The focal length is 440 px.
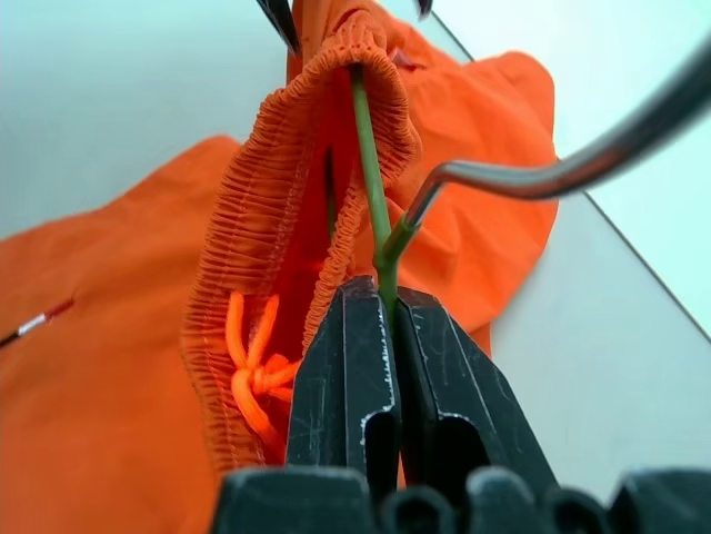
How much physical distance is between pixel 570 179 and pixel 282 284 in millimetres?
91

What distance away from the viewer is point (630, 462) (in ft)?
0.745

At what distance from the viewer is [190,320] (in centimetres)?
12.9

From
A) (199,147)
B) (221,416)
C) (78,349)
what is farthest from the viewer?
(199,147)

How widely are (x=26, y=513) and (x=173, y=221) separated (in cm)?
14.8

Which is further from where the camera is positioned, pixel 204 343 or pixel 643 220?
pixel 643 220

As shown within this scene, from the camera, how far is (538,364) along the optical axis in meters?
0.246

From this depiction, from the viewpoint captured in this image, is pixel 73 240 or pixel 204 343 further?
pixel 73 240

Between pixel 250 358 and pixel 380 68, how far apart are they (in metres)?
0.090

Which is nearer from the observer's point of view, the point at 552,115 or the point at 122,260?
the point at 122,260

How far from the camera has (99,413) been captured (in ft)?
0.613

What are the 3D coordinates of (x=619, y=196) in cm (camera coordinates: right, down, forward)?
(20.3, -5.2, 32.8)

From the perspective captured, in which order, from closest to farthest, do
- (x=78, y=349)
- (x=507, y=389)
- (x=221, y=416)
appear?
(x=507, y=389) → (x=221, y=416) → (x=78, y=349)

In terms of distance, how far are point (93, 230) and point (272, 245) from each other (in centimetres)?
15.8

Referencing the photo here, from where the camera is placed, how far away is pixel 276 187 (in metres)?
0.128

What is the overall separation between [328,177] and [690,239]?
31.6cm

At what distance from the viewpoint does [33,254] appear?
22.3 cm

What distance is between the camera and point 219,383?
121 millimetres

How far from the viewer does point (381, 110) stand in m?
0.124

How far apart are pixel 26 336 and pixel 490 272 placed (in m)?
0.238

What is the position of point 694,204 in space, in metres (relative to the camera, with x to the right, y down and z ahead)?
(0.273, -0.048, 0.344)

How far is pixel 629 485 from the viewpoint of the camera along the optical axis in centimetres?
4.7

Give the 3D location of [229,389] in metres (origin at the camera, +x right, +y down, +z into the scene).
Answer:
(-0.033, 0.034, 0.119)
